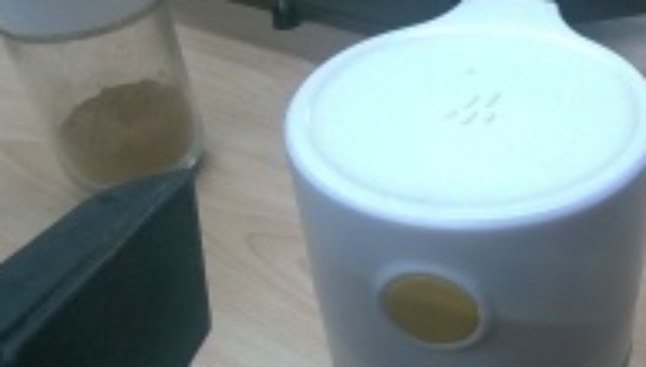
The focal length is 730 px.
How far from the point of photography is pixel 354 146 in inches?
4.34

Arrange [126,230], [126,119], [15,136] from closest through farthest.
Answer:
[126,230] < [126,119] < [15,136]

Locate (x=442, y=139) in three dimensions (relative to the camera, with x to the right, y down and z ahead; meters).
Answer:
(0.018, -0.007, 0.109)

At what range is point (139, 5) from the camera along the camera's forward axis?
0.29 meters

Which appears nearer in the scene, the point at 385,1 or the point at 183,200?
the point at 183,200

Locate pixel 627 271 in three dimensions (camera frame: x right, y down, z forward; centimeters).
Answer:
(4.7, 1.4, 10.8)

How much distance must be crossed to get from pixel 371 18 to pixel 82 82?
0.552 feet

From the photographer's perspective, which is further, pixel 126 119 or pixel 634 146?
pixel 126 119

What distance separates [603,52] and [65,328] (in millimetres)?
92

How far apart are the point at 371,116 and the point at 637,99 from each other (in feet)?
0.14

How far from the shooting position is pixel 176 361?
0.09 metres

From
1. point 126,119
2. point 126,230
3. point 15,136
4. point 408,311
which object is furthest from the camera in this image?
point 15,136

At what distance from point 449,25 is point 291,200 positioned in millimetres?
192

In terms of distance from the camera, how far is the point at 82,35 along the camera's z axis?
282 mm

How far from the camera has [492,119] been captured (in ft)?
0.36

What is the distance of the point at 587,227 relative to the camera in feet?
0.32

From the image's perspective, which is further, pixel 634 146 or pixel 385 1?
pixel 385 1

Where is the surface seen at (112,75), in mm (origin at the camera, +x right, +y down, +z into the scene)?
(-77, -41, 295)

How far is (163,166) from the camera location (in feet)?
1.07

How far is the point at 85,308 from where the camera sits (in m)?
0.07

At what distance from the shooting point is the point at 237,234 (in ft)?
1.01

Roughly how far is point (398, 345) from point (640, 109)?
0.05 metres

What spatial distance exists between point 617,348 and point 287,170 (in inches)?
9.11
